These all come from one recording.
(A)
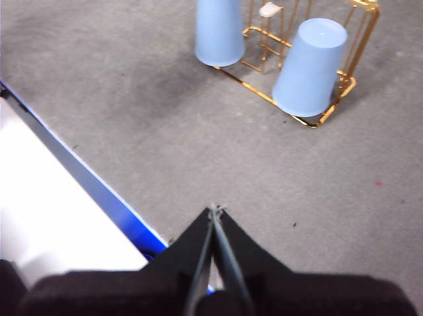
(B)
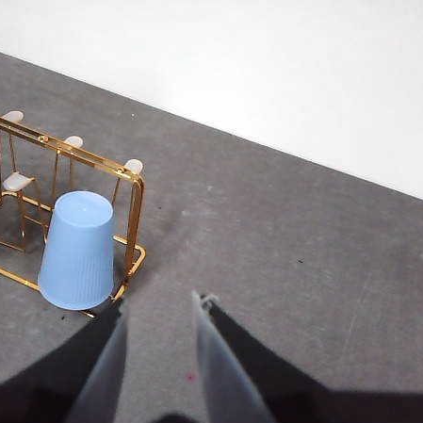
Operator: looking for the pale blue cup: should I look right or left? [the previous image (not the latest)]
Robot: Right.
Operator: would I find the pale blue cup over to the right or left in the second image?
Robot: Left.
